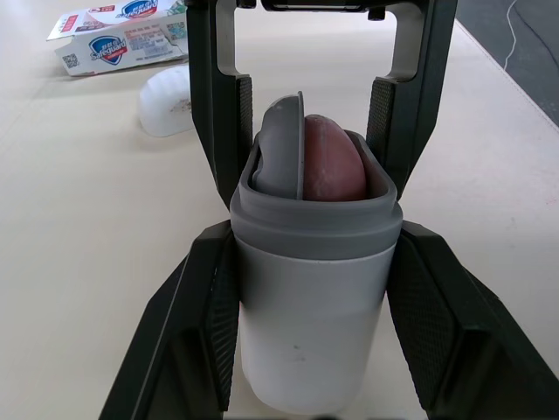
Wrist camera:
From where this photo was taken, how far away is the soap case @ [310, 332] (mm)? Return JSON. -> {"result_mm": 85}
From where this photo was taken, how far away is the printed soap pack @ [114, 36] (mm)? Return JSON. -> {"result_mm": 294}
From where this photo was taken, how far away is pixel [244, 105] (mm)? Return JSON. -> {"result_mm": 108}
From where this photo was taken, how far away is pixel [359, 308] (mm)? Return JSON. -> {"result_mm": 83}
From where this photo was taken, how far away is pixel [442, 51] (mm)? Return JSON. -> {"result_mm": 92}
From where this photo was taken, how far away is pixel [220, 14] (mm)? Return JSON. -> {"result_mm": 99}
